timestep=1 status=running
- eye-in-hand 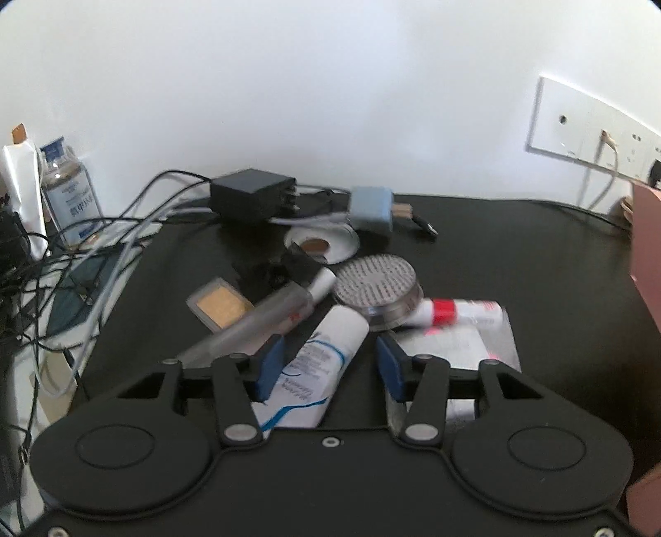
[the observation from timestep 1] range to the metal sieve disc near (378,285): 6.9 inches
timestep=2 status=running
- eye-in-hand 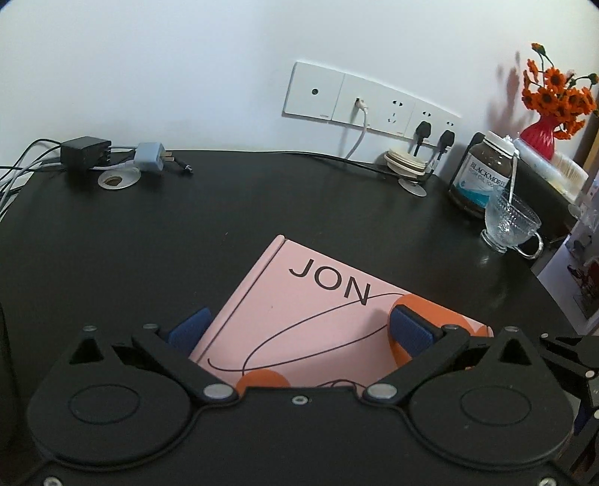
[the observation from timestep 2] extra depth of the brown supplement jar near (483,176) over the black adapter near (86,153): 6.0 inches
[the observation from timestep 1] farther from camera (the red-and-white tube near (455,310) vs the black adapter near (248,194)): the black adapter
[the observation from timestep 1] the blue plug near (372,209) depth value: 9.1 inches
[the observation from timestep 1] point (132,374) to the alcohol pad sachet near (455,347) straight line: 7.4 inches
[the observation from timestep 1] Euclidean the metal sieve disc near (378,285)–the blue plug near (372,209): 3.1 inches
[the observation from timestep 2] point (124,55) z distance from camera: 10.5 inches
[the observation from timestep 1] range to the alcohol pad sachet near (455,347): 6.1 inches
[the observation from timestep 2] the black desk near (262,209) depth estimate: 12.4 inches
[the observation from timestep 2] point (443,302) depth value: 10.6 inches
